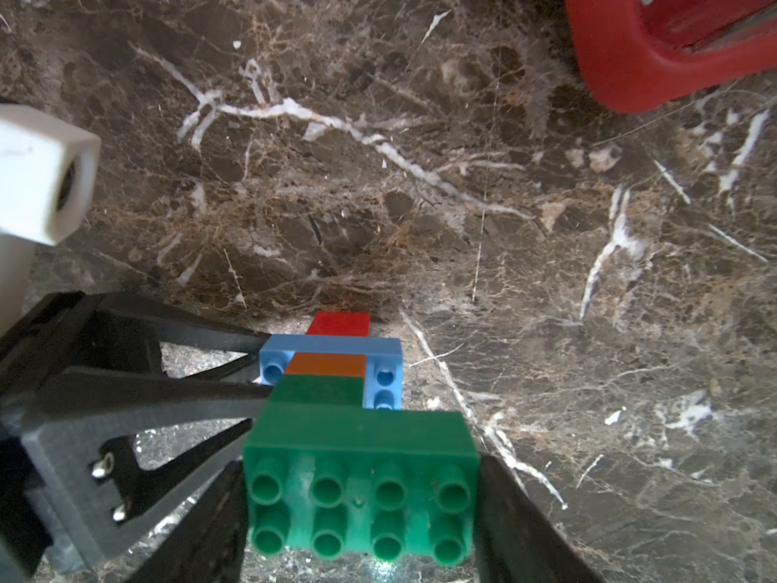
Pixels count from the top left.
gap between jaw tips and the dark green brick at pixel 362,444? 1.3 centimetres, roughly.
